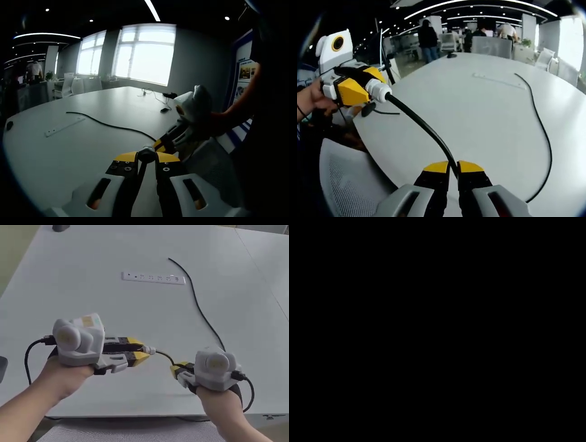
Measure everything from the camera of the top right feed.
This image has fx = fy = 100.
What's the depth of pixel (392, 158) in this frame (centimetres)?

Depth: 25 centimetres.

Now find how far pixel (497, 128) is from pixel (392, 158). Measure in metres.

0.31 metres

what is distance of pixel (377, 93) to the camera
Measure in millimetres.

Looks like 87 millimetres.

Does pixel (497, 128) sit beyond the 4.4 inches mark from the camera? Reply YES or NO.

YES

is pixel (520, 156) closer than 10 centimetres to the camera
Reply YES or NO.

NO

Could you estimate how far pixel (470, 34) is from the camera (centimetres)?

I'd estimate 200 centimetres.

